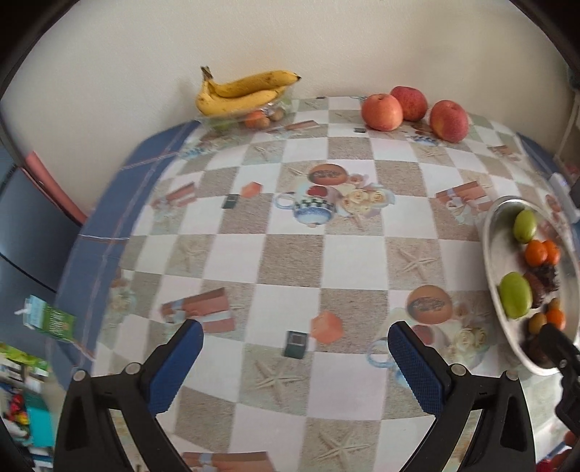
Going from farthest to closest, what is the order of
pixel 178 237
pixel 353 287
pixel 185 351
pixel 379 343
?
pixel 178 237 → pixel 353 287 → pixel 379 343 → pixel 185 351

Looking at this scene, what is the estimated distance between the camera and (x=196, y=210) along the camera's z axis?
0.289 meters

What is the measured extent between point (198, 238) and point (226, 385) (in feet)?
0.584

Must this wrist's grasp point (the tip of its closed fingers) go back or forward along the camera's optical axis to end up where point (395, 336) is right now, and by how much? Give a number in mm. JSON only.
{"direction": "back", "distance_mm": 35}

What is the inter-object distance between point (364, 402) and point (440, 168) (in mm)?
302

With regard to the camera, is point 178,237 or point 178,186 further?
point 178,186

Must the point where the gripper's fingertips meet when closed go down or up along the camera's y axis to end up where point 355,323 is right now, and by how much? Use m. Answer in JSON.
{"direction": "down", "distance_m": 0.025}

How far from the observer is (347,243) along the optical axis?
22.7 centimetres

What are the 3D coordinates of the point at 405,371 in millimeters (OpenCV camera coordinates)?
(50, 52, 82)

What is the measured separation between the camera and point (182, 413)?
0.165 metres

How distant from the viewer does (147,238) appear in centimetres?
28.6

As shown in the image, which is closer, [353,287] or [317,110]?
[353,287]

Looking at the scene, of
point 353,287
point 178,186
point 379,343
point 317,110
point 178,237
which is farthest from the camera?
point 317,110

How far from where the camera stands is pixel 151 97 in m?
0.397

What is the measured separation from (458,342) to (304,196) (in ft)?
0.770

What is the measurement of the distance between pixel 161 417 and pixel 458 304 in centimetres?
33.2

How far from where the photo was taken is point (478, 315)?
16.2 cm

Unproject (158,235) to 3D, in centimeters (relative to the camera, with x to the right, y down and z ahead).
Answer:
(-19.7, -3.0, 28.2)

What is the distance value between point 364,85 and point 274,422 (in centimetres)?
57.6

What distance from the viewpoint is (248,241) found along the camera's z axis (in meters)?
0.249

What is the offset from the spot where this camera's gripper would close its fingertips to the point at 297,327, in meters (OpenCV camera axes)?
(0.004, 0.030, 0.063)

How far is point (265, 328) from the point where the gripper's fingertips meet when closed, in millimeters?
80

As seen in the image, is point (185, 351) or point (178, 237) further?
point (178, 237)

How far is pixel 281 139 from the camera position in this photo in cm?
32.8

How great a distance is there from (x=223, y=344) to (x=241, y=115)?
36.8cm

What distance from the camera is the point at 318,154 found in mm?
295

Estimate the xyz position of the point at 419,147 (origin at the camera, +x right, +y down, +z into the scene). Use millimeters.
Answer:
(192, -164, 273)
